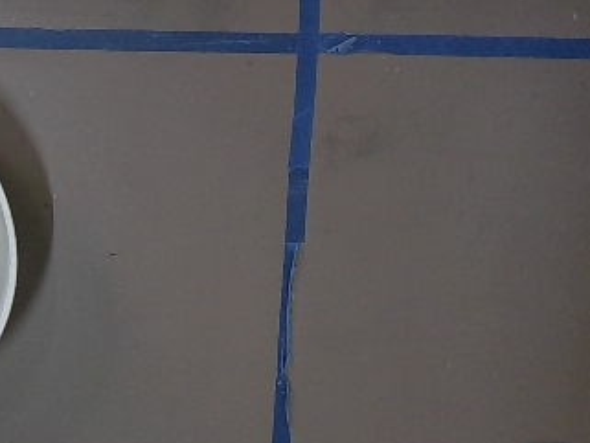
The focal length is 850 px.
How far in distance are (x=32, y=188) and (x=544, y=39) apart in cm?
26.2

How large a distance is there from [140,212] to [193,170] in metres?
0.035

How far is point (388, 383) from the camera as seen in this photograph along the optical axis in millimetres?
473

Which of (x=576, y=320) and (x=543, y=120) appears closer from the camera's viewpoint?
(x=543, y=120)

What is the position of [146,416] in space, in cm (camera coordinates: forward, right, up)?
(46.2, -8.0, -10.5)

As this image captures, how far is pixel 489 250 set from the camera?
0.457m

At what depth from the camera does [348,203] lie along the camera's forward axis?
43.9 cm

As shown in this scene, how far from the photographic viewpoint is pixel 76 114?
1.337ft

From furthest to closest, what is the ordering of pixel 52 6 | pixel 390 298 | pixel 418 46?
pixel 390 298, pixel 418 46, pixel 52 6

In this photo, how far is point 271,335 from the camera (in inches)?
17.96

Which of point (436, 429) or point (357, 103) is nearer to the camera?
point (357, 103)

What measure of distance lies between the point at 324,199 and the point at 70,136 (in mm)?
131

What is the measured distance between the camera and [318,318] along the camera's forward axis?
1.499 ft

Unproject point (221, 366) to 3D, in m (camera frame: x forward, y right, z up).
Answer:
(0.458, -0.039, -0.077)

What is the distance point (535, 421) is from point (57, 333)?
0.263 m

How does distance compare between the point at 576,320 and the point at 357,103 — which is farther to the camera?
the point at 576,320

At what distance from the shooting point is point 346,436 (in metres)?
0.480

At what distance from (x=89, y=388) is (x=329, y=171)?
6.76 inches

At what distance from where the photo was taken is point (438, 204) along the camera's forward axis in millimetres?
446

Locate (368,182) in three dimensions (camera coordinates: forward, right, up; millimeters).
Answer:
(437, 37, 20)

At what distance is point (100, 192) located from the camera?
421mm

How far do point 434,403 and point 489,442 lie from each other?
40 mm

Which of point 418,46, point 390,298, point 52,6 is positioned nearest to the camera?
point 52,6
